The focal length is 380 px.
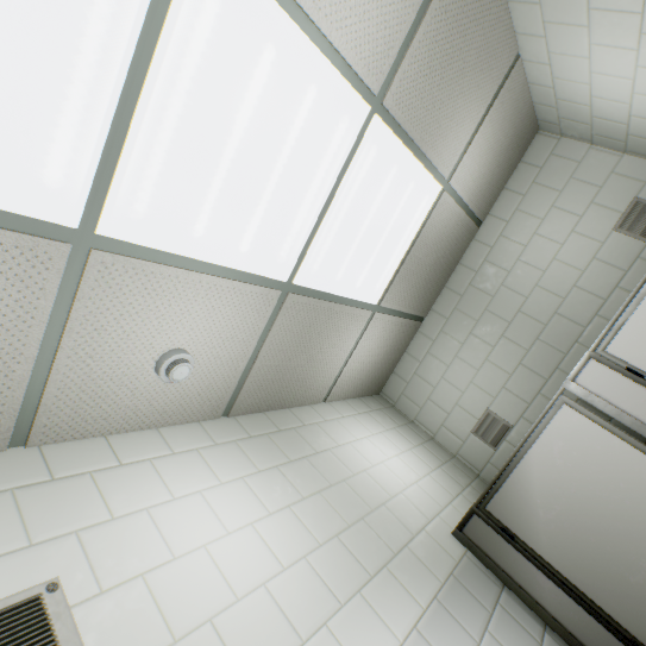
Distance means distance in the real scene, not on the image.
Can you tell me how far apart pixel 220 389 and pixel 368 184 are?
4.62ft

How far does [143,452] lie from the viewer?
5.93 feet

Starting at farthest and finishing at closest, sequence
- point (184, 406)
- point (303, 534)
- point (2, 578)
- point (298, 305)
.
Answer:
point (298, 305)
point (184, 406)
point (303, 534)
point (2, 578)

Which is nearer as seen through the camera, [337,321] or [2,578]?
[2,578]

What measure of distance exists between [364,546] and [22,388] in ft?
5.40

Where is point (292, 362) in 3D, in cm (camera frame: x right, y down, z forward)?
(-20, 26, 252)

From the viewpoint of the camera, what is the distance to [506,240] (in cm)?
331

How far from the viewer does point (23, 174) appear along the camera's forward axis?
1.13 meters

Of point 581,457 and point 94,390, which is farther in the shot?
point 581,457

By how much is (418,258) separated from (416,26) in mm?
1484

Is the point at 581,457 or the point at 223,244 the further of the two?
the point at 581,457

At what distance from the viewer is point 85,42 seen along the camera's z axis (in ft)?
3.51

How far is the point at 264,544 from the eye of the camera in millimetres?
1645

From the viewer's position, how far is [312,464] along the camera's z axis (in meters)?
2.31

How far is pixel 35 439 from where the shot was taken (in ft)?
5.16

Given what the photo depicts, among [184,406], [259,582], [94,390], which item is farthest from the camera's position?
[184,406]

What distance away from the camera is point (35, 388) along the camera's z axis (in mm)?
1479

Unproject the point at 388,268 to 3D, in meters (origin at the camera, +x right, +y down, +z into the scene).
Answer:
(0.48, -0.39, 2.72)

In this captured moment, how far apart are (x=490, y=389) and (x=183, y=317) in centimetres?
268

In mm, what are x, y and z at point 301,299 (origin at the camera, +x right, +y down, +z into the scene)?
(-120, -135, 2241)

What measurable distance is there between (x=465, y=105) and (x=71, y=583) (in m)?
2.94

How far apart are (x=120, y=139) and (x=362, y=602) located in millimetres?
1979

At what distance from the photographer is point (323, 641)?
1.37m
